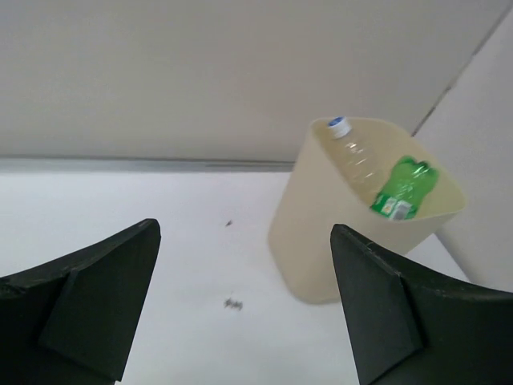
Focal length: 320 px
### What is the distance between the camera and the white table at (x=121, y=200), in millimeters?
Approx. 596mm.

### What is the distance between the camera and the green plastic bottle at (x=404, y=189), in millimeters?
Approx. 440mm.

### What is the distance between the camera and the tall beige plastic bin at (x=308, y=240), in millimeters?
Approx. 477mm.

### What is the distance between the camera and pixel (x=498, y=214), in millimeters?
Approx. 673mm.

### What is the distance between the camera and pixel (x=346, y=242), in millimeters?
Approx. 127mm.

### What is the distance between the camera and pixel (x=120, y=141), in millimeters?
Approx. 653mm.

